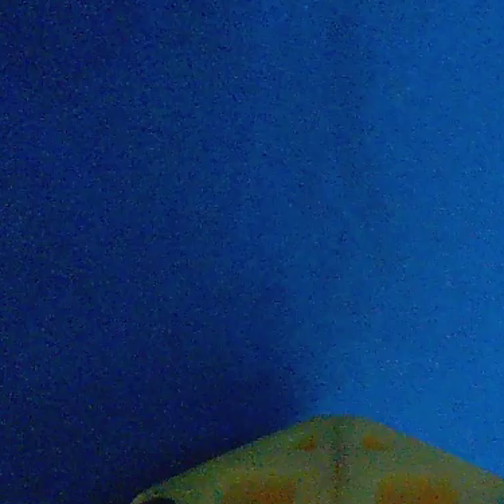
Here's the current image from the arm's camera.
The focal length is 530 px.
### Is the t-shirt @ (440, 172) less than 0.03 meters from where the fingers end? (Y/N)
N

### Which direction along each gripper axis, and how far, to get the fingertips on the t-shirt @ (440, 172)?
0.019 meters to the right; 0.041 meters up; 0.028 meters forward

